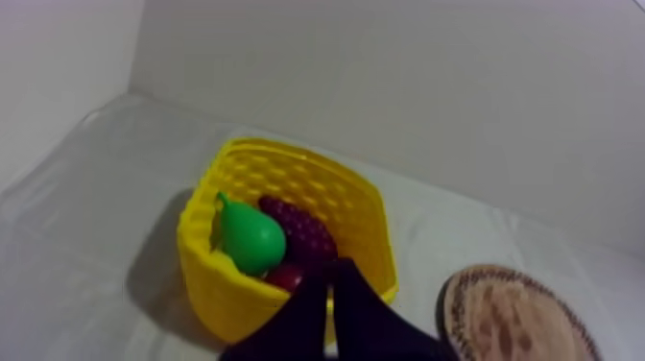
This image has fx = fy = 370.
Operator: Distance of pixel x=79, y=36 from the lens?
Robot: That's 43.1 centimeters.
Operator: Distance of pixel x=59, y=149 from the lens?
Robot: That's 46.9 centimeters.
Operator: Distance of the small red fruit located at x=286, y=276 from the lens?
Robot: That's 36.6 centimeters.
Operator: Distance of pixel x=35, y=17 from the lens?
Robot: That's 31.6 centimeters.
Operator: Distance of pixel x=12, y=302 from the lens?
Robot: That's 25.6 centimeters.
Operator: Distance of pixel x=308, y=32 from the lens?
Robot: That's 63.3 centimeters.
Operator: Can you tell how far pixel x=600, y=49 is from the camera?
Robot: 60.5 centimeters from the camera.
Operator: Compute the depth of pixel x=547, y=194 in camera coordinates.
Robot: About 78.6 centimeters from the camera.
